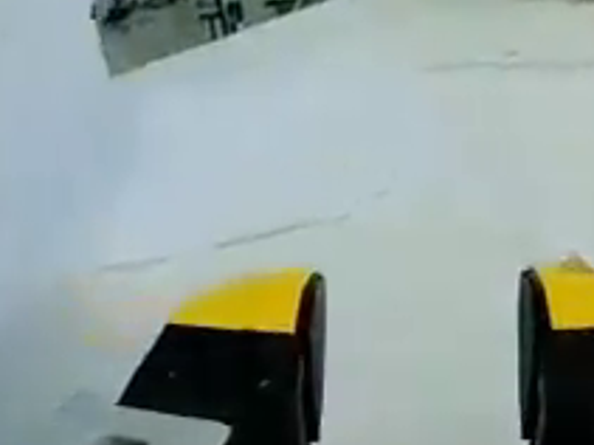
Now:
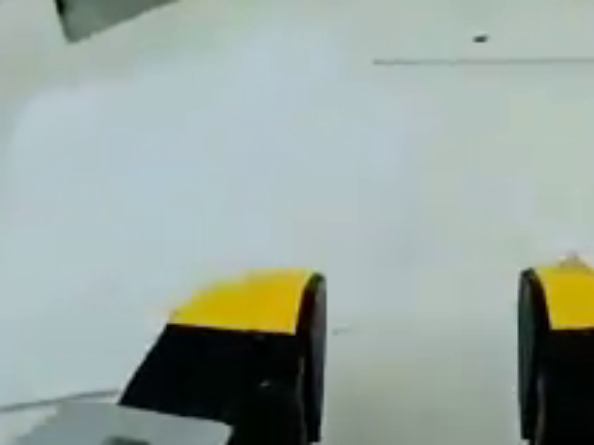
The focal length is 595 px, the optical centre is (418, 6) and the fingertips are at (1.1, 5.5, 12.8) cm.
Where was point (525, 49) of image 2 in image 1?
[543, 60]
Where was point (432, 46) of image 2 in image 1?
[453, 71]
